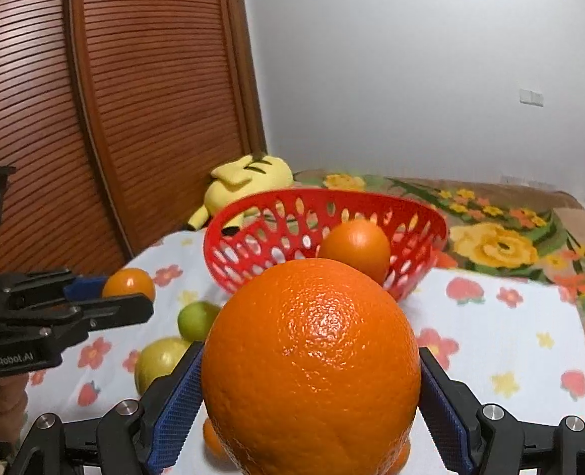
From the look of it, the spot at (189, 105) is 101.5 cm from the camera.
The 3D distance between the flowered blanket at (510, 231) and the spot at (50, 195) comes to 142.3 cm.
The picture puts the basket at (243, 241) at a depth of 36.0 cm.
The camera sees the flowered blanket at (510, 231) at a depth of 87.9 cm.
